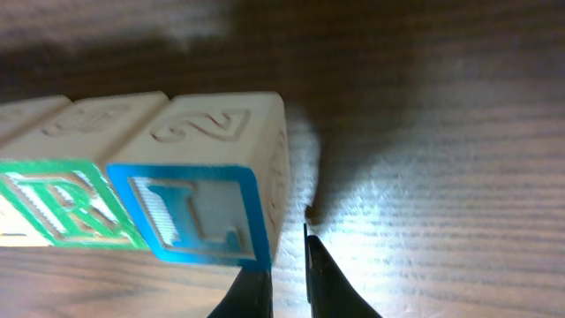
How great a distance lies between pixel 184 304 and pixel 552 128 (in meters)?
0.16

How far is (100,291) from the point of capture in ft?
0.51

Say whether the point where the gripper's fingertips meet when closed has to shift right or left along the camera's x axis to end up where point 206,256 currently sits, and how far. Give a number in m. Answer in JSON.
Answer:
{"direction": "left", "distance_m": 0.017}

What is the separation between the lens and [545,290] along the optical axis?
9.8 centimetres

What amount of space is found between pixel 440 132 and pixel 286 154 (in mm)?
39

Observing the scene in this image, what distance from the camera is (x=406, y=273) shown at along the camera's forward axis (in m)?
0.10

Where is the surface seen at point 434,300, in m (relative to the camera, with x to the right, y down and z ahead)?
(0.061, 0.056, 0.111)

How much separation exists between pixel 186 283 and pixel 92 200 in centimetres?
8.8

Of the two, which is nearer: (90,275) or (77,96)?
(77,96)

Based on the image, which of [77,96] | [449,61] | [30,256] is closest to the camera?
[449,61]

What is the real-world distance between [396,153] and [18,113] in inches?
4.04

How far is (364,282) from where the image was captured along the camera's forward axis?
112mm

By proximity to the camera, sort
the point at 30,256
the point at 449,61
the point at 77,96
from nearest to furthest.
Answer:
1. the point at 449,61
2. the point at 77,96
3. the point at 30,256

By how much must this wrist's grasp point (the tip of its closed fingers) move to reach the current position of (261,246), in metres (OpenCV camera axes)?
(-0.004, -0.015, -0.031)

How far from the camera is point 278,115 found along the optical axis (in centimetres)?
6.9

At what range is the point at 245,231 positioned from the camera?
0.200 ft

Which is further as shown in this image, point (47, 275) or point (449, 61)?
point (47, 275)

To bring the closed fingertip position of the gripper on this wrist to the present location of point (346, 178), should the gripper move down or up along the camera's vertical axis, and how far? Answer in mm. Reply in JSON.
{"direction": "up", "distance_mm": 29}

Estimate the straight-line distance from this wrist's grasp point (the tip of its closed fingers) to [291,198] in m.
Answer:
0.02

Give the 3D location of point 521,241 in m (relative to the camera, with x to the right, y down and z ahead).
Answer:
(0.074, 0.026, 0.087)

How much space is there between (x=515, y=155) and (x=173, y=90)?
89 millimetres

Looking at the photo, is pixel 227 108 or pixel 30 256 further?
pixel 30 256

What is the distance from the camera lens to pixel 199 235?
63 millimetres

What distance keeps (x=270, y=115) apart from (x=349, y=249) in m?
0.06

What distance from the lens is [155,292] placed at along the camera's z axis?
0.479 ft

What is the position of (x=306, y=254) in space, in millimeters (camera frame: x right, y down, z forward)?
(8, 29, 86)

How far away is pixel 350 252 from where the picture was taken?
0.337 feet
